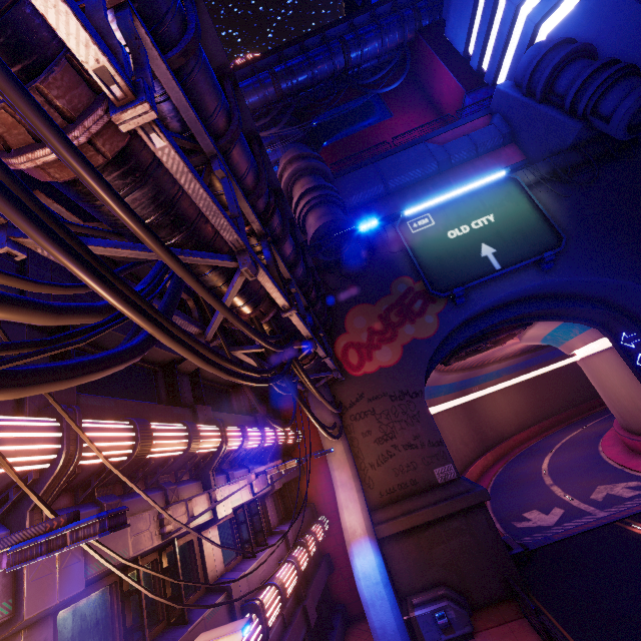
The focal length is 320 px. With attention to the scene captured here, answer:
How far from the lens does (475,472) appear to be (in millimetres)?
34750

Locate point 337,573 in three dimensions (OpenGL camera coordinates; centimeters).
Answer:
(85, -1298, -1645)

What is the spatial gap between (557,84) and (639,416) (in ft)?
73.0

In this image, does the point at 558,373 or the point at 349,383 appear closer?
the point at 349,383

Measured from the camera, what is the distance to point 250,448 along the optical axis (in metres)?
12.2

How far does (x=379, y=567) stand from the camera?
11.4 m

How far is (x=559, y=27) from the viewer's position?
70.0 ft

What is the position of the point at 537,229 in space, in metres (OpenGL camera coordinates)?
(11.98, 5.01, -17.70)

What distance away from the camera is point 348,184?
23.7 meters

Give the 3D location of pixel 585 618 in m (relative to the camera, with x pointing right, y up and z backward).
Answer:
(9.01, -10.14, -10.91)

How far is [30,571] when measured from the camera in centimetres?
420

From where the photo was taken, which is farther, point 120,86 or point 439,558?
point 439,558

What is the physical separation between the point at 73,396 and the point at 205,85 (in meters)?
5.95

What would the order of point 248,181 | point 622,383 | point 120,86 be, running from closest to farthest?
point 120,86 → point 248,181 → point 622,383

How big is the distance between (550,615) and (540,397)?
47.1m

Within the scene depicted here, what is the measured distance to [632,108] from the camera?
15.5 meters

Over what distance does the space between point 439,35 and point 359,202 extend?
24720 millimetres

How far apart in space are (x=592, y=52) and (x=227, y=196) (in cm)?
2511

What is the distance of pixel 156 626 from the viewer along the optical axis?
21.2 feet

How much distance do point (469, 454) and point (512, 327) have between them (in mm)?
21895

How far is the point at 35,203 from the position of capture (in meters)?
2.20

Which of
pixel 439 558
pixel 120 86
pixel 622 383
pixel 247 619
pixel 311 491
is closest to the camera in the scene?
pixel 120 86
